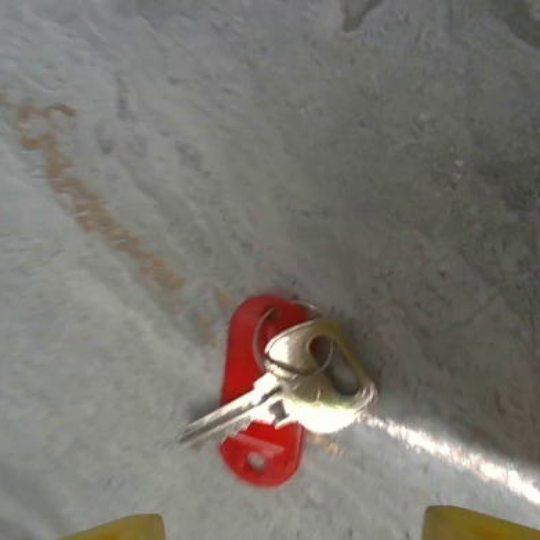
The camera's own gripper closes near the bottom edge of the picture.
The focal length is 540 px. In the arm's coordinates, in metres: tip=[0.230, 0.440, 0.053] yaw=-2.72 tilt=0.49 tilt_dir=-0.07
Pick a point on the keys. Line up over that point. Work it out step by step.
Keys: at (283, 394)
Going straight down, the gripper lands at: (355, 456)
Error right in the picture ~ -0.015 m
Error up in the picture ~ 0.015 m
Picture right, in the arm's axes = (cos(yaw), sin(yaw)) = (cos(-2.72), sin(-2.72)) = (-0.912, -0.409)
Picture up, in the arm's axes = (-sin(yaw), cos(yaw)) = (0.409, -0.912)
Move = error right * picture right + error up * picture up = -0.015 * (-0.912, -0.409) + 0.015 * (0.409, -0.912) = (0.020, -0.008) m
Goal = tip + move = (0.230, 0.440) + (0.020, -0.008) = (0.250, 0.432) m
Length of the move = sqrt(0.020**2 + (-0.008)**2) = 0.022 m
Already lined up (within 0.02 m)? 0.022 >= 0.02, so no
